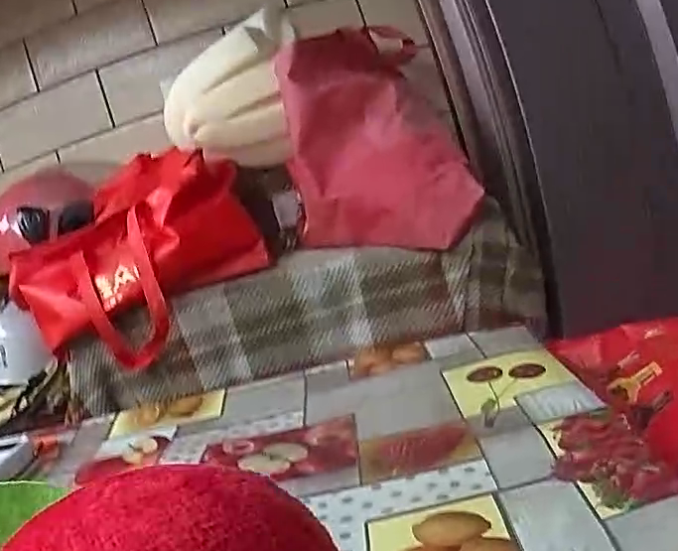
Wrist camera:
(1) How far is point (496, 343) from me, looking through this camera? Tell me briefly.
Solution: Looks like 0.703 m.
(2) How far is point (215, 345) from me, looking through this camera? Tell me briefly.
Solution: Looks like 0.882 m.
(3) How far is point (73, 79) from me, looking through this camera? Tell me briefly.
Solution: Looks like 1.146 m.
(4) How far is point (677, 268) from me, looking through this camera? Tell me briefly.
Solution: Looks like 0.775 m.
